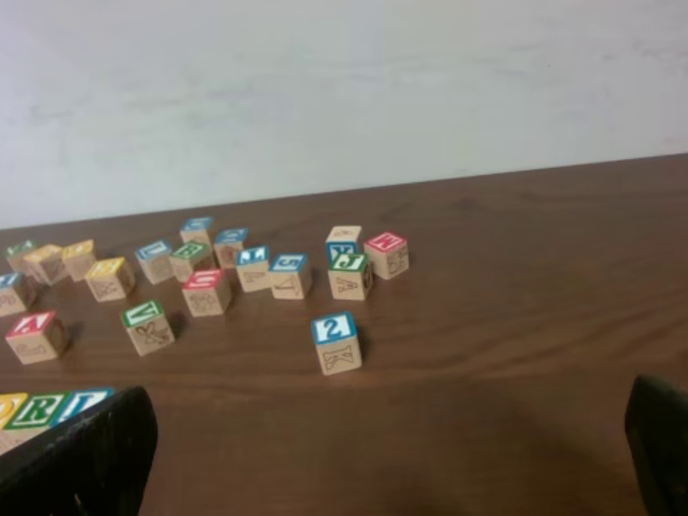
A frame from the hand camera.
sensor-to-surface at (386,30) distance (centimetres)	53.1
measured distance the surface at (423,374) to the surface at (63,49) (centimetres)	55.0
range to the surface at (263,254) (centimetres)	44.4
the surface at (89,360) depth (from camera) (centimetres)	39.9
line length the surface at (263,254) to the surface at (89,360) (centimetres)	16.6
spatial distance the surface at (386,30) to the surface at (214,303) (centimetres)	36.0
